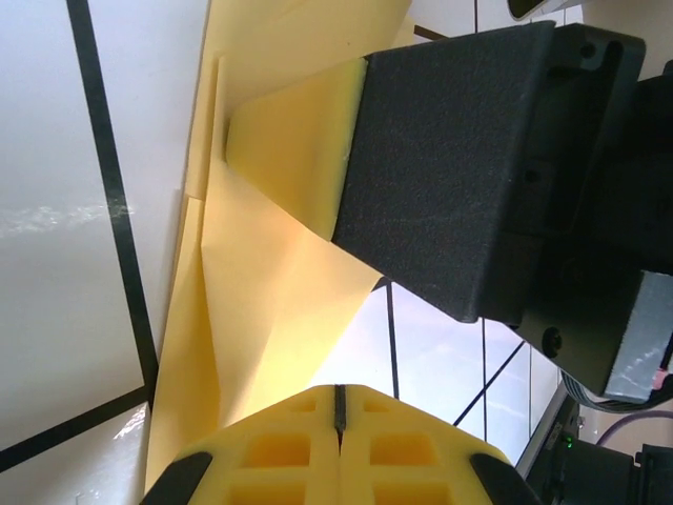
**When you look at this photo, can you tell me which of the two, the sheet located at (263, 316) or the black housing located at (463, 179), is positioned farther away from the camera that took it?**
sheet

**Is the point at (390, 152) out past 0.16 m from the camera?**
no

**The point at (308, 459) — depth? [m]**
0.063

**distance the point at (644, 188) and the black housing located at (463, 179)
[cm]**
3.3

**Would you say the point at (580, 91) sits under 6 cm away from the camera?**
no

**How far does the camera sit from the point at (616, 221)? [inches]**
3.1

